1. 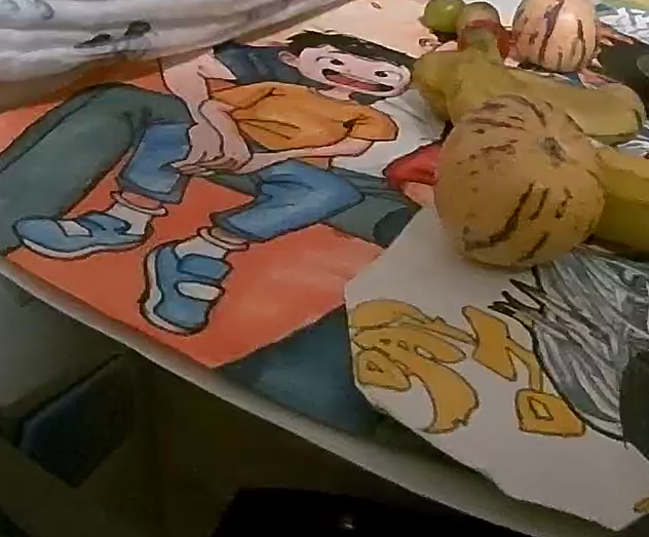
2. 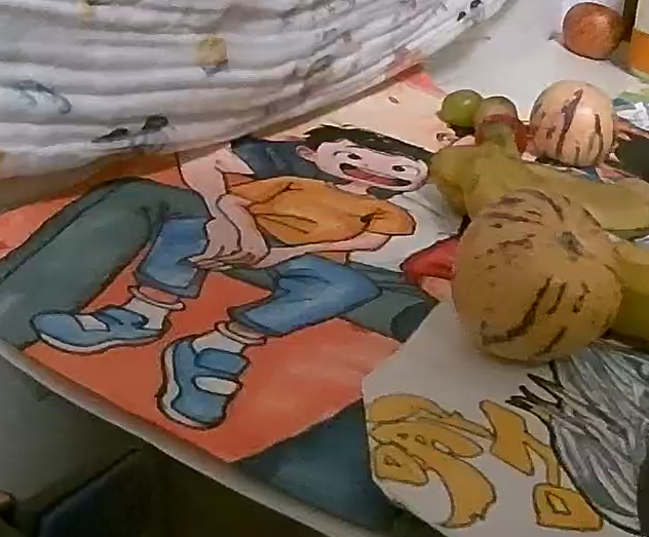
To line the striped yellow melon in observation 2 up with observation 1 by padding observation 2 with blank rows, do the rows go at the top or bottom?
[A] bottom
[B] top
[A]
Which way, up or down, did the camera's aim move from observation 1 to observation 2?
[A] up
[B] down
[A]
